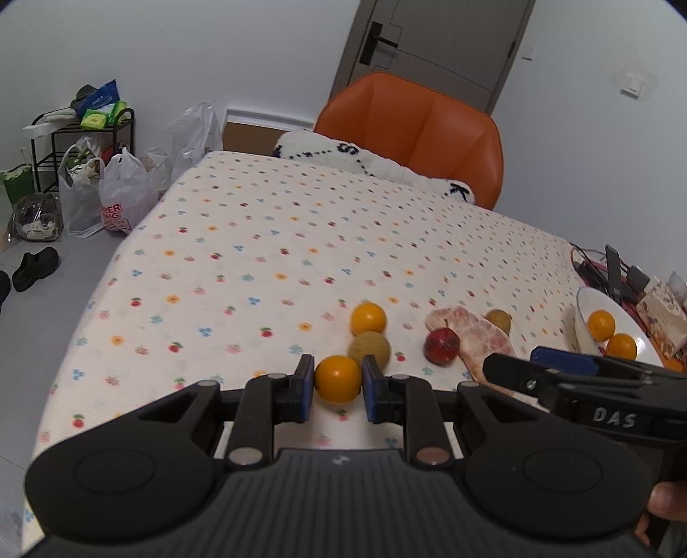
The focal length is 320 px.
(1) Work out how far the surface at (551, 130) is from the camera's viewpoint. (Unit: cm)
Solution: I'd estimate 107.0 centimeters.
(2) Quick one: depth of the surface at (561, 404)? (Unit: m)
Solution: 0.123 meters from the camera.
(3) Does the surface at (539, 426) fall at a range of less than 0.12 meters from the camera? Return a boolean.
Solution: True
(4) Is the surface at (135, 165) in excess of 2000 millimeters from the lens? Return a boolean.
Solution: False
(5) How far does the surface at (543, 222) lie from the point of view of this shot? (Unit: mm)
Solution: I'd estimate 1143 millimeters.
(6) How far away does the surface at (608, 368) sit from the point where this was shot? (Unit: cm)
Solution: 15.6 centimeters, roughly.
